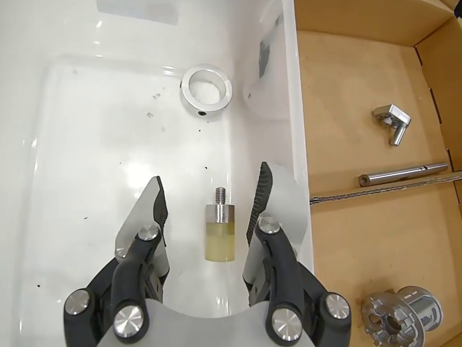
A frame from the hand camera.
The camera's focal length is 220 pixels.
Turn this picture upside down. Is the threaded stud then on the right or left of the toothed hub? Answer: right
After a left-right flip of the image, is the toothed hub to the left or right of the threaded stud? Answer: left
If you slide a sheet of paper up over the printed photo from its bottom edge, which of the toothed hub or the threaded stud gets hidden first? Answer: the toothed hub
